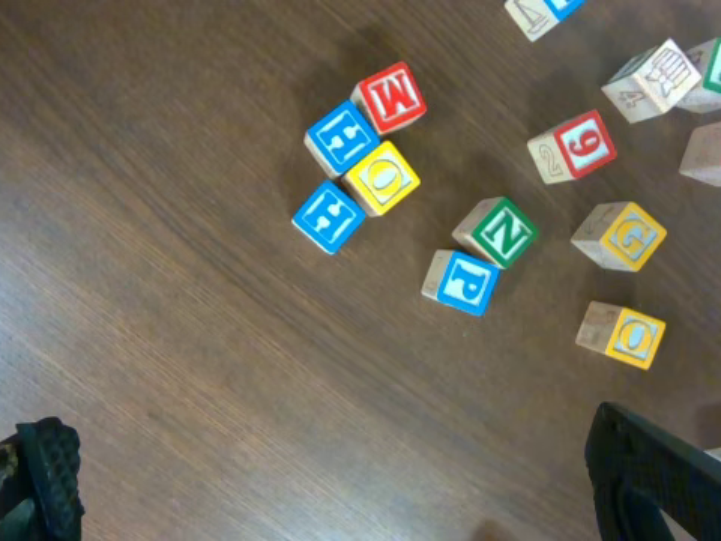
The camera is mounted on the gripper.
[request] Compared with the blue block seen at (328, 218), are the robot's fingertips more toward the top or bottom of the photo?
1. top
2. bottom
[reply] 2
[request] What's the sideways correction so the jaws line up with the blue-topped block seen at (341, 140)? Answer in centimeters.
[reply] right by 1.3 cm
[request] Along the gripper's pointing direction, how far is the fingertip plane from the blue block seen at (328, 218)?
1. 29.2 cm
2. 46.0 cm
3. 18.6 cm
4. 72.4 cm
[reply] 3
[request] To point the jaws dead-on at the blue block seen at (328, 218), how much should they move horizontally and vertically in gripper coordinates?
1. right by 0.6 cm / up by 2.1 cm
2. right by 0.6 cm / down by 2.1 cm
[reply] 2
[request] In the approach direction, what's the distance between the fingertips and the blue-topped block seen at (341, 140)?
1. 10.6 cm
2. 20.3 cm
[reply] 2
